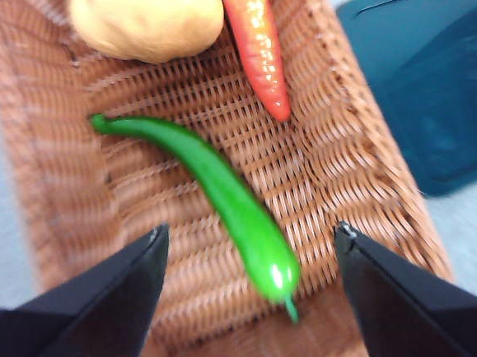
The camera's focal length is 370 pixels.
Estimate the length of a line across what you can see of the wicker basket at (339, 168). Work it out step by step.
True size ≈ 21.2 cm
Edge pixels: (8, 159), (403, 159)
Apparent size = 403 - 8 = 395 px
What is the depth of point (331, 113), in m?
0.233
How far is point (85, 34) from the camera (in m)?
0.228
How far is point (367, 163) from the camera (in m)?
0.218
